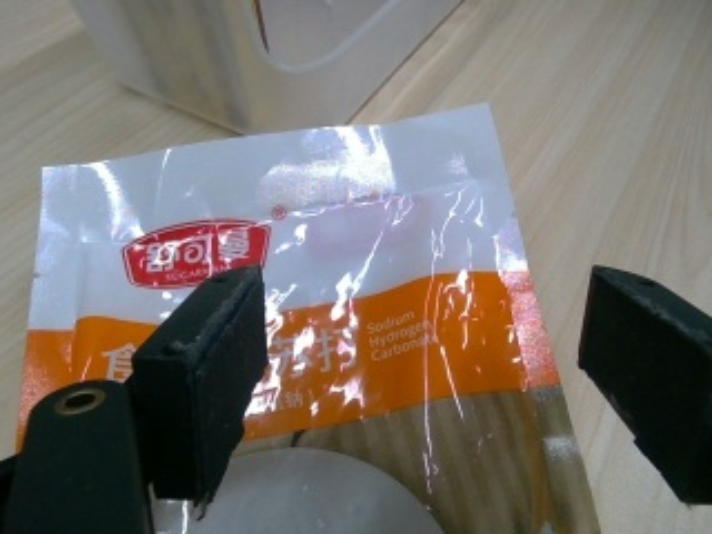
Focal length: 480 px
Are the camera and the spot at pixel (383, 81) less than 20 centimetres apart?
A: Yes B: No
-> B: No
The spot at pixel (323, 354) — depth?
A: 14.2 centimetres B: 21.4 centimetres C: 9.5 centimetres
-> A: 14.2 centimetres
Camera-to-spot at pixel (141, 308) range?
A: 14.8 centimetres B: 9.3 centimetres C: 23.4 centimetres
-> A: 14.8 centimetres
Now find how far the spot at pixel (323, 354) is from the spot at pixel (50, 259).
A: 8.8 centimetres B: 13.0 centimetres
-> A: 8.8 centimetres
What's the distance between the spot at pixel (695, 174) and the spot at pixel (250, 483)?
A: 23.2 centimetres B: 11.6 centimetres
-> A: 23.2 centimetres
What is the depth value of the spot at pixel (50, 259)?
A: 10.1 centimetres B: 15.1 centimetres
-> B: 15.1 centimetres
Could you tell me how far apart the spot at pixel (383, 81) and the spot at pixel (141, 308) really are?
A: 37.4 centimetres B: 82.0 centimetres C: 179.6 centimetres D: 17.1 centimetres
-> D: 17.1 centimetres
